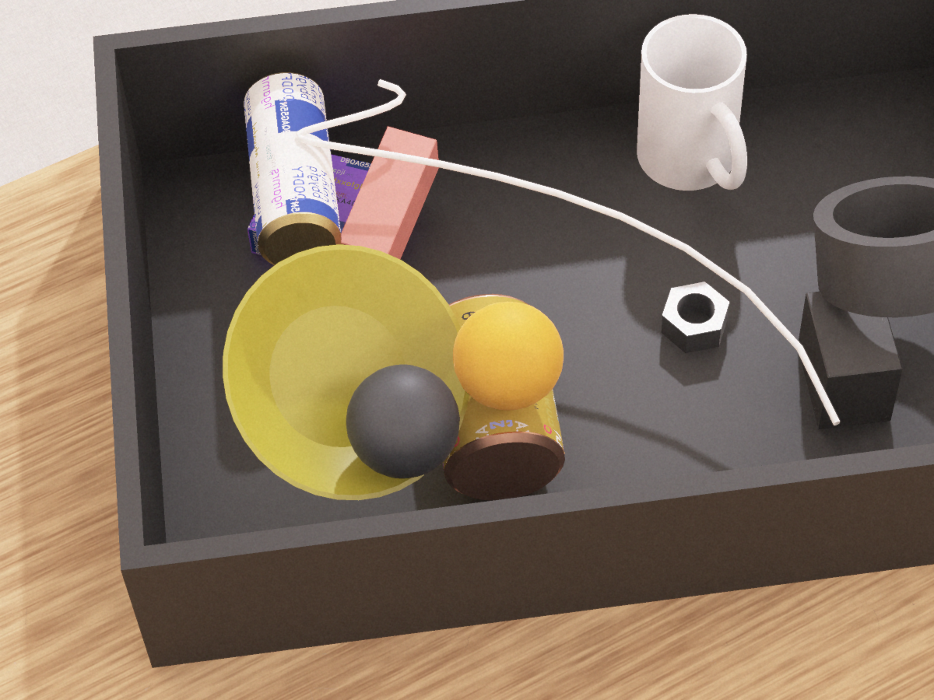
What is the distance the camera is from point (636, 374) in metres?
1.46

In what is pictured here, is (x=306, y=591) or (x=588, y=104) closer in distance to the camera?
(x=306, y=591)

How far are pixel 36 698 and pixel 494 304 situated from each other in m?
0.36

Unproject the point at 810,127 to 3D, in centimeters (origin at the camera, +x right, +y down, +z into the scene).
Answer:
(23.7, -15.3, 156.8)

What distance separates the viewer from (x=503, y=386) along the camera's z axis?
1315mm

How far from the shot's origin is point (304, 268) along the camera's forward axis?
1348 mm

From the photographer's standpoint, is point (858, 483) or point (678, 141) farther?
point (678, 141)

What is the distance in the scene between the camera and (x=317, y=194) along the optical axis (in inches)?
56.27

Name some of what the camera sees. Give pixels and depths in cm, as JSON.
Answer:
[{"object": "block", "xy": [391, 195], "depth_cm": 146.4}, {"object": "nut", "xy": [697, 302], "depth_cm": 147.6}]

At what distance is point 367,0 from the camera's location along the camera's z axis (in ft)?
8.96

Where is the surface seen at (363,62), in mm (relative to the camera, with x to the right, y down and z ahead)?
(-69, -192, 1515)

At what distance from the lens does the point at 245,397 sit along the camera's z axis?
1.33m

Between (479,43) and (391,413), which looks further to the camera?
(479,43)

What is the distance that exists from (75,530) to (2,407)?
0.355 ft

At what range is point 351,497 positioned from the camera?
1332 millimetres

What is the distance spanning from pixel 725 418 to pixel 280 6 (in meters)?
1.42

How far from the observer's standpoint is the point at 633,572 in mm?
1335

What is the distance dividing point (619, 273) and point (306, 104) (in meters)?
0.23
